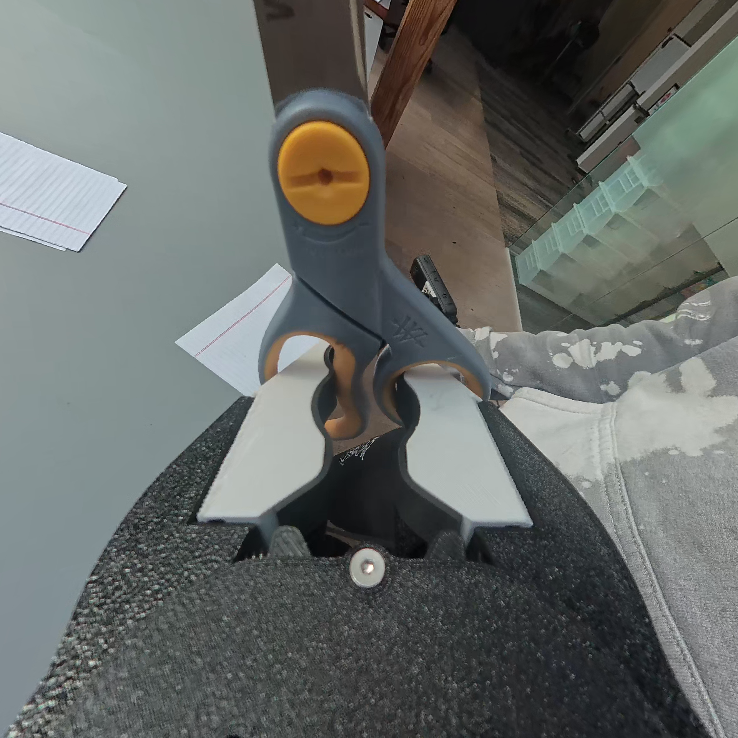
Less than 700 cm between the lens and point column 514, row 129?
Yes
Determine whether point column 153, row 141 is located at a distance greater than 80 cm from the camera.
No
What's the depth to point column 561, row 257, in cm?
The z-distance from the camera to point column 561, row 257 is 212.2 cm.
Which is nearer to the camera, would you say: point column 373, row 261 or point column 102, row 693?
Comparing how far point column 373, row 261 and point column 102, row 693 are from the camera, the nearer is point column 102, row 693.
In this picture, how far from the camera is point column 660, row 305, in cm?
Point column 660, row 305 is at a depth of 221.4 cm.
